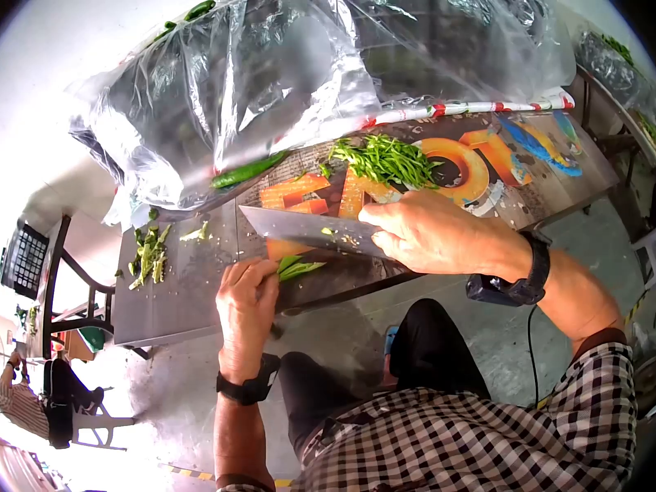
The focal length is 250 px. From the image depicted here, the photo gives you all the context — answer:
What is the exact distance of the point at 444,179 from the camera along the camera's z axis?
1.124 ft

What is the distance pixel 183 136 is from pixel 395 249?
0.435m

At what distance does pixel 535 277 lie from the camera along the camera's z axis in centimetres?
15.2

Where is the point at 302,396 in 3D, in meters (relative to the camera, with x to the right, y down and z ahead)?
(-0.052, 0.314, 0.459)

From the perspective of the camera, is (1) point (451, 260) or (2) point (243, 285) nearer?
(1) point (451, 260)

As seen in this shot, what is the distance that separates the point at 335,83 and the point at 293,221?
19.7 cm

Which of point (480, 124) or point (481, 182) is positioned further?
point (480, 124)

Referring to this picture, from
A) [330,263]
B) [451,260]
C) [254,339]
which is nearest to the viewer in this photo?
[451,260]

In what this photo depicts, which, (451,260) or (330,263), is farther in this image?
(330,263)

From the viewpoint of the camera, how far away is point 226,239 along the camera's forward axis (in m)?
0.376

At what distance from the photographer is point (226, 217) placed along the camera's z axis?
0.397m

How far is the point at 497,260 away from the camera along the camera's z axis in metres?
0.162

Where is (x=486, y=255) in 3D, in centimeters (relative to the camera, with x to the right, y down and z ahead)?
(12.2, 0.7, 16.7)

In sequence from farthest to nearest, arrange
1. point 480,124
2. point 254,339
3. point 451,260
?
point 480,124, point 254,339, point 451,260

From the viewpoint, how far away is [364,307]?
999mm

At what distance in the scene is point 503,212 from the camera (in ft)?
0.995

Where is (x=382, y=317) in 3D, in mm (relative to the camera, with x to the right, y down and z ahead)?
(221, 288, 980)

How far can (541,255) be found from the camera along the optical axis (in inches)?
5.91

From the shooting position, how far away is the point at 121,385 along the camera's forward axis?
1.040 m

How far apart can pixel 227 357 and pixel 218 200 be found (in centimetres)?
27.6

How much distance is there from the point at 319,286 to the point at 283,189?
0.569 ft

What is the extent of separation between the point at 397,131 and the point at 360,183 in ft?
0.443

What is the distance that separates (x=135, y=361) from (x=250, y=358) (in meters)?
1.518
